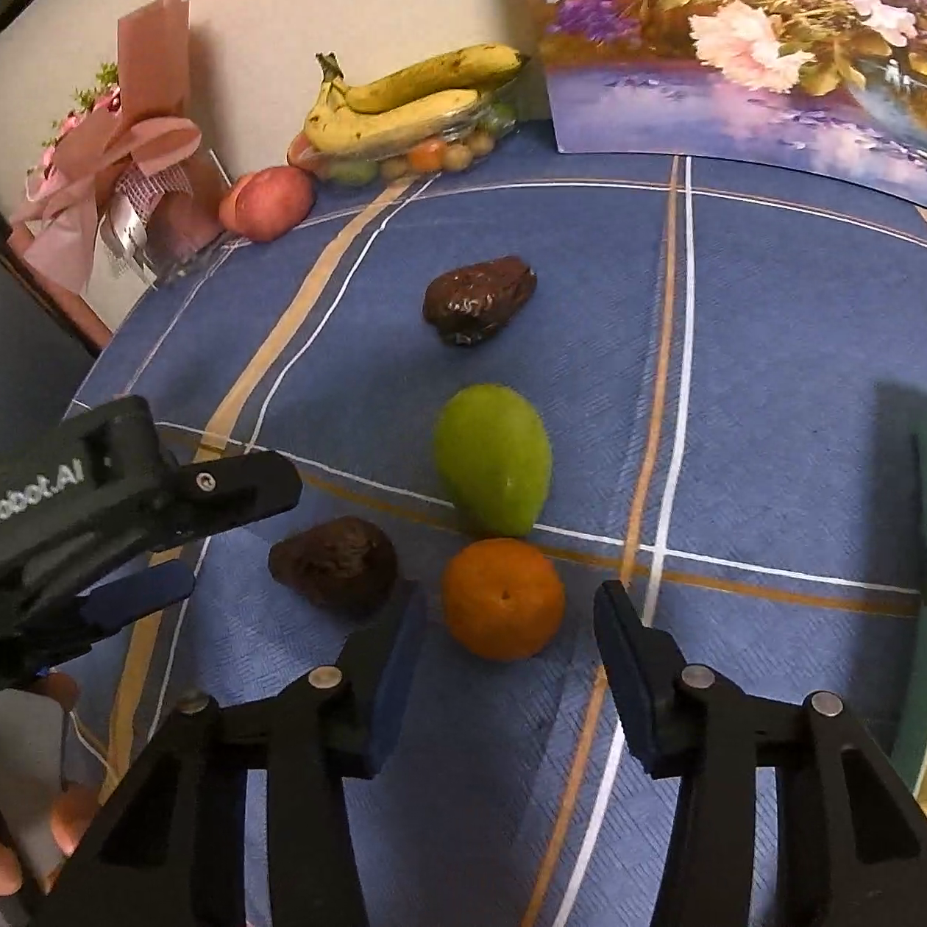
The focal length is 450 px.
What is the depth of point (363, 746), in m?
0.06
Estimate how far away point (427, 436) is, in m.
0.18
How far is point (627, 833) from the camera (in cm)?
9.7
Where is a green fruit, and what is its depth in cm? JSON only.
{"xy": [493, 453], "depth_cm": 13.2}
